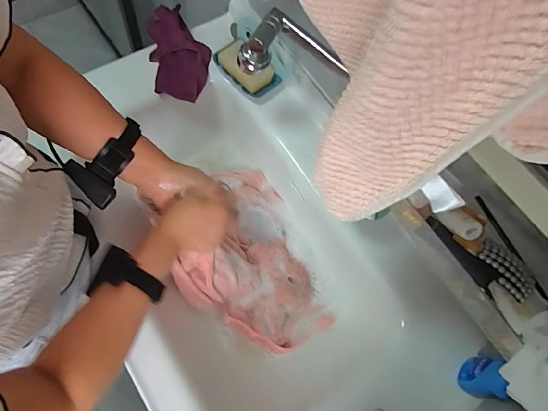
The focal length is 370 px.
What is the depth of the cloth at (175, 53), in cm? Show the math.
Edges: (178, 4), (185, 101)
Physical size ≈ 18.4 cm
Size in the image = √((185 - 178)² + (101 - 4)²) = 97 px
Depth = focal length × physical size / size in the image = 370 × 18.4 / 97 = 70.2 cm
